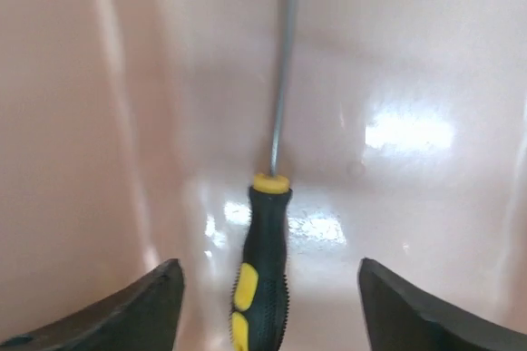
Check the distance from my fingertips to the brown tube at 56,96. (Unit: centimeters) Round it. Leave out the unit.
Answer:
brown tube not visible
Locate a salmon-pink bin and estimate the distance from the camera (centimeters).
Answer:
472,181, 18 centimeters
Locate a screwdriver and estimate the distance from the camera (centimeters).
Answer:
261,281, 19 centimeters
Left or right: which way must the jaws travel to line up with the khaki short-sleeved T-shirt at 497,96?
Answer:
not in view
